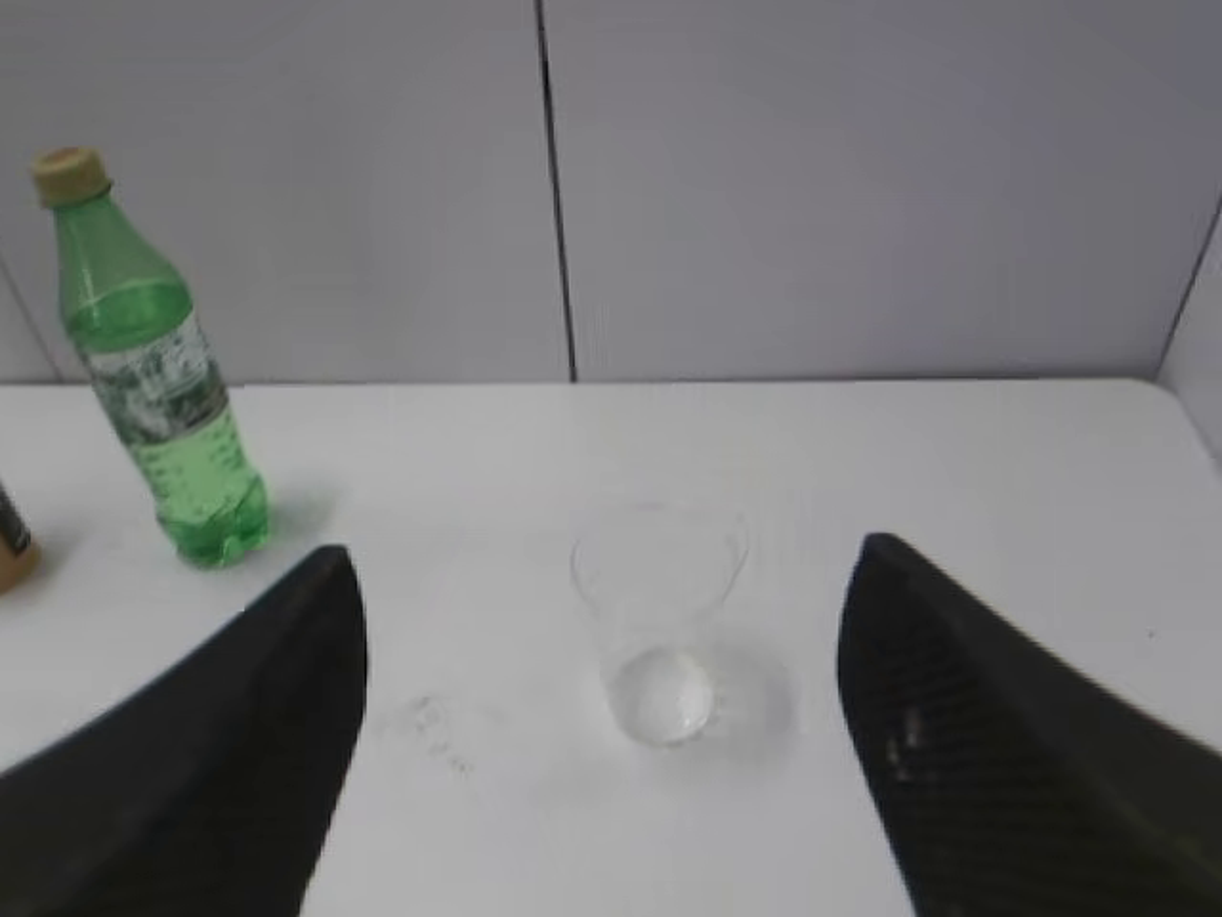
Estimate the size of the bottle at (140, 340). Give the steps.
Actual size ≈ 23.5 cm
Endpoints: (52, 153), (241, 552)
Apparent size = √((241 - 52)² + (552 - 153)²) = 441 px
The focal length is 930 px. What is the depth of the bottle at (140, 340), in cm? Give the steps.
Distance = focal length × actual size / apparent size = 930 × 23.5 / 441 = 49.6 cm
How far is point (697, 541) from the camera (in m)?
0.534
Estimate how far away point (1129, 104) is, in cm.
51.7
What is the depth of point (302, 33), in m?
0.529
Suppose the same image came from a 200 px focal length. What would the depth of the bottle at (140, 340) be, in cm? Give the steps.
Distance = focal length × actual size / apparent size = 200 × 23.5 / 441 = 10.7 cm
